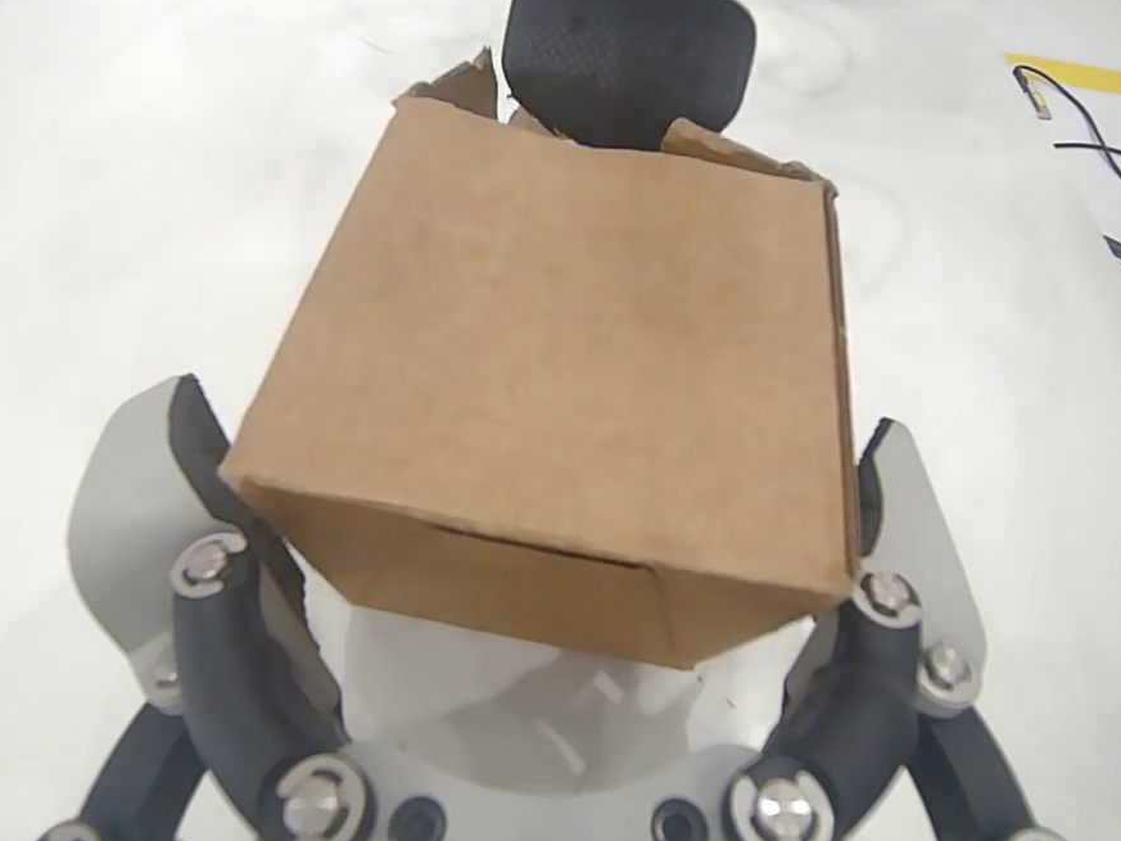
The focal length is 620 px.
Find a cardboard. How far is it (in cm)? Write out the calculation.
Position in the image: (556, 392)
Edges: (307, 289), (853, 477)
Apparent size = √((853 − 307)² + (477 − 289)²) = 577 px
Physical size ≈ 8.2 cm
Distance from the camera = focal length × physical size ÷ apparent size = 620 × 8.2 ÷ 577 = 8.8 cm
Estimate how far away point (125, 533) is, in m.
0.083
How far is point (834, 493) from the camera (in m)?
0.080
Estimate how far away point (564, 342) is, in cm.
8.9
